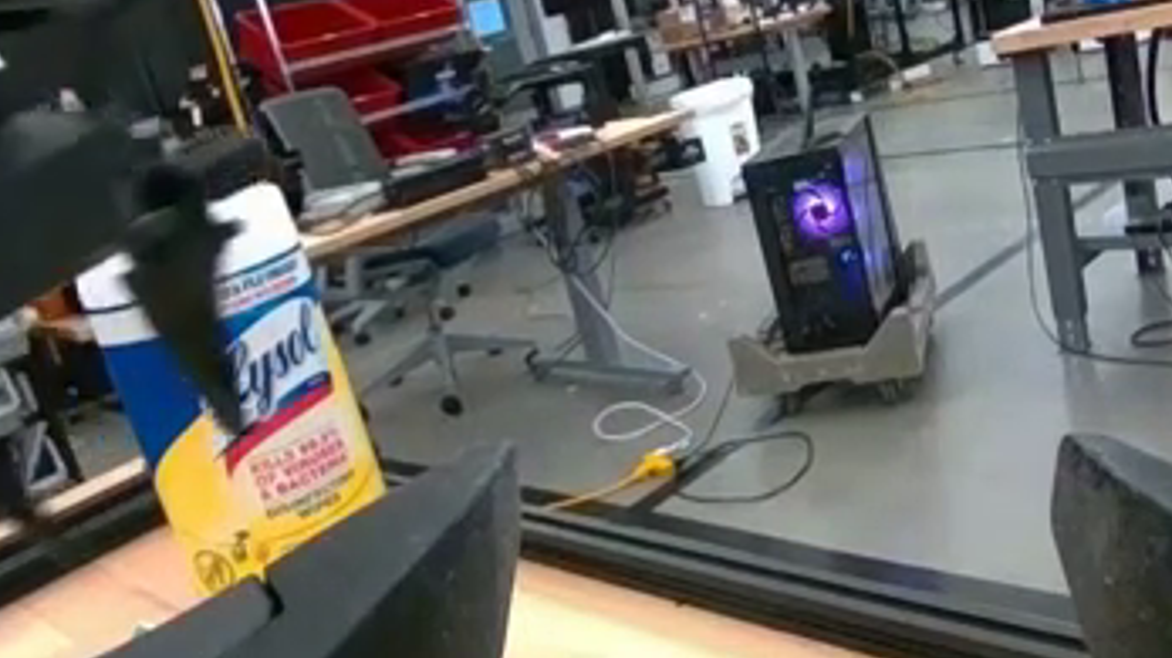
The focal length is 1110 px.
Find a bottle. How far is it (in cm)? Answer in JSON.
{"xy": [271, 484], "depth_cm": 52.6}
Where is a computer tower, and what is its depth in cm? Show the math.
Location: (819, 197)
Edges: (807, 149), (852, 347)
Size in the image = √((852 − 807)² + (347 − 149)²) = 203 px
True size ≈ 47.9 cm
Distance from the camera = focal length × true size ÷ size in the image = 1110 × 47.9 ÷ 203 = 261.9 cm
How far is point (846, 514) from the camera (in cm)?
215.3
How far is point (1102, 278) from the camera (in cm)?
300.5
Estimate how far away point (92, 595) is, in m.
0.645
